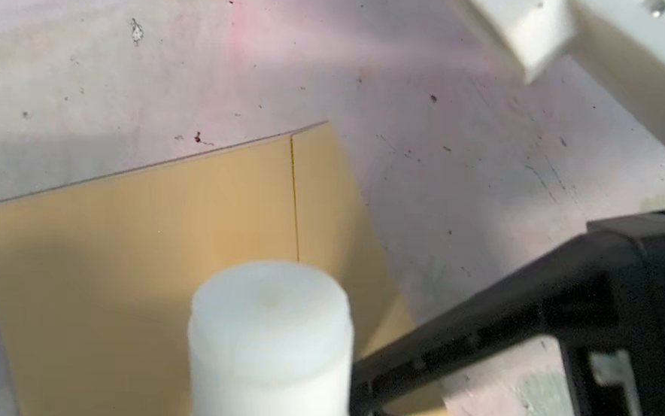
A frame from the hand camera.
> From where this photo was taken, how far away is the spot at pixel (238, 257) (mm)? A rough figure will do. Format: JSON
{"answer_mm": 143}
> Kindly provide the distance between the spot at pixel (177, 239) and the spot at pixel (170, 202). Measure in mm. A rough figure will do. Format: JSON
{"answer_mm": 10}
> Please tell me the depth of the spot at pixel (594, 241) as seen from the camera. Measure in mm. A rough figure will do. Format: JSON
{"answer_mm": 112}
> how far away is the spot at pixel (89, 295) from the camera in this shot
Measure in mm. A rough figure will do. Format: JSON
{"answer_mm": 120}
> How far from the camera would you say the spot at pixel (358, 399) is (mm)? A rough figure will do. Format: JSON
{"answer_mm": 135}
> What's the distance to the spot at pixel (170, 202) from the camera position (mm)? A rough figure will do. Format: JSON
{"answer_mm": 137}
